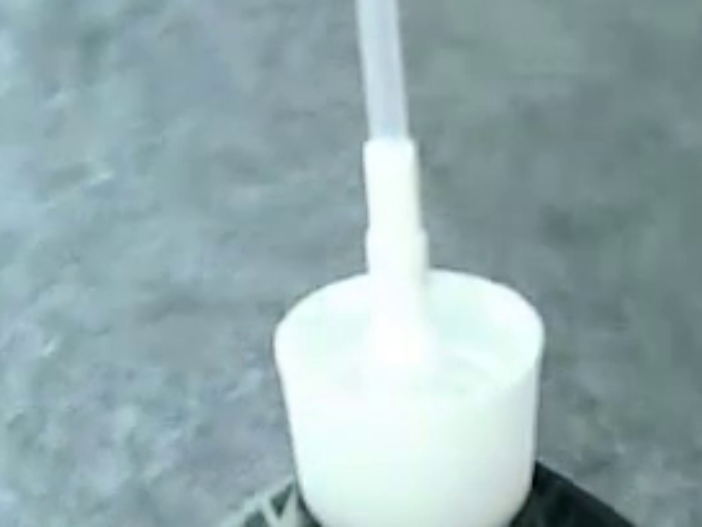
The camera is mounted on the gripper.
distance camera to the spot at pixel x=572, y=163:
0.198 m
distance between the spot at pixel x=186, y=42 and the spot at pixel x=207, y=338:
0.049 m
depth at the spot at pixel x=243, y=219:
0.201 m
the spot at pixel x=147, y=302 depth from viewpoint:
0.202 m
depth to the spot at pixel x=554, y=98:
0.199 m
